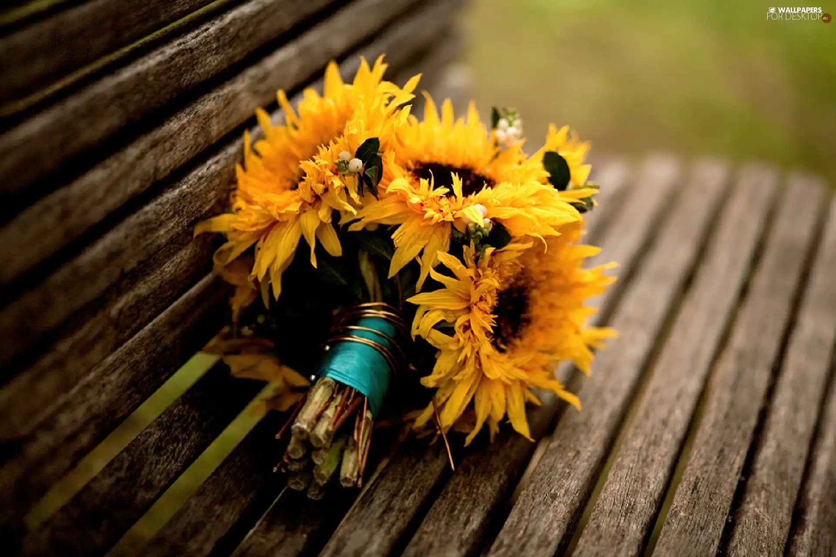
Can you estimate how wide the teal ribbon wrap actually is in mm?
Answer: ~46 millimeters
Would the bouquet of sunflowers make it through a 590 millimeters-wide passage? Return a boolean.
Answer: true
What distance is the bouquet of sunflowers from the camera at in mm?
Answer: ~659 millimeters
Report the longest visible dimension of the copper wire coil @ (376,346). In mm, please.
Answer: ~51 millimeters
